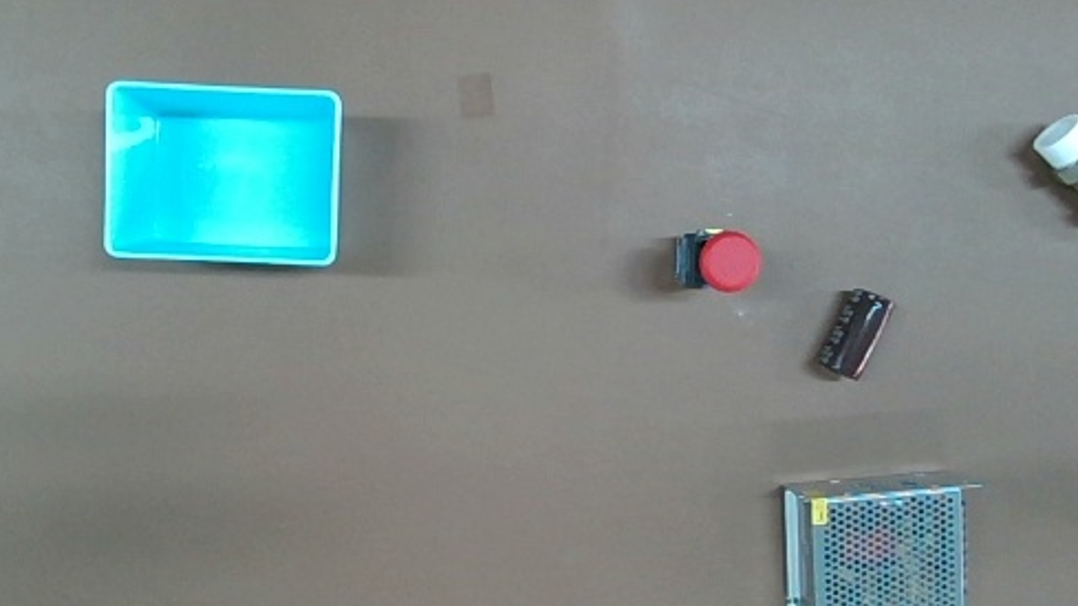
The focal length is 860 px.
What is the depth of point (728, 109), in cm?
60.5
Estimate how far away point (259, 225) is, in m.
0.600
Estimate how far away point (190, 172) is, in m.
0.594
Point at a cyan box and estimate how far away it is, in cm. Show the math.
Location: (225, 175)
Opposite edges: (105, 169), (339, 179)
Size in the image = sqrt((339 - 105)^2 + (179 - 169)^2) = 234 px
Physical size ≈ 15.3 cm
Distance from the camera = focal length * physical size / size in the image = 860 * 15.3 / 234 = 56.2 cm
